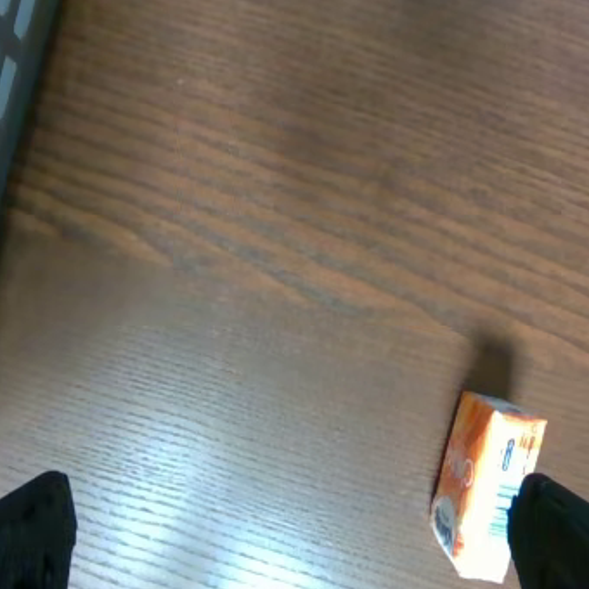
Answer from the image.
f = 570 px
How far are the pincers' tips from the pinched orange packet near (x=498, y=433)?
Around 17.6 cm.
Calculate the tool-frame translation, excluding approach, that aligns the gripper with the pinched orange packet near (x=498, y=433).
9.1 cm right, then 8.5 cm down.
